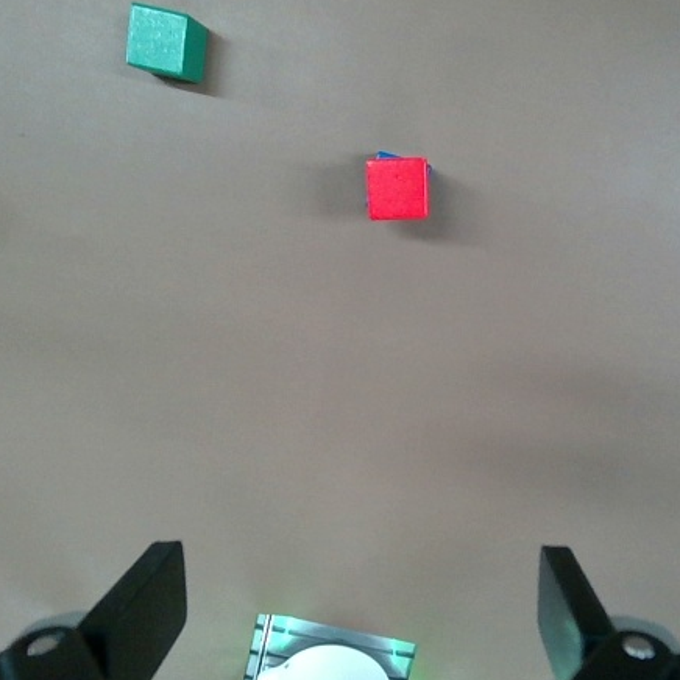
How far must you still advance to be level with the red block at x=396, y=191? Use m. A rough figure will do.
0.36

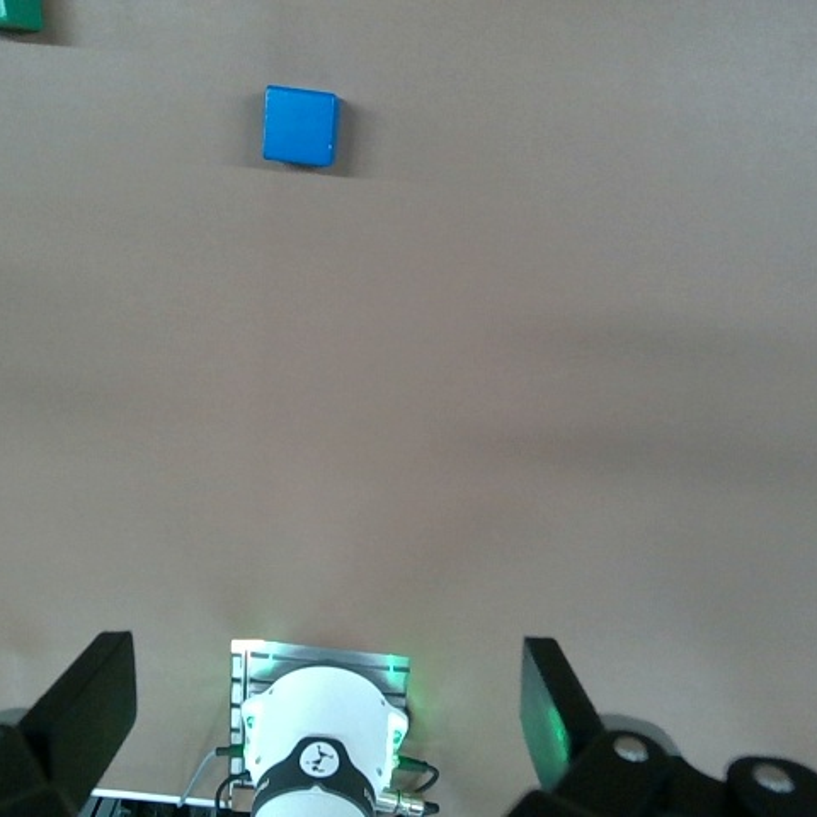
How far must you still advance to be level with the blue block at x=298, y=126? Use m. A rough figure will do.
0.34

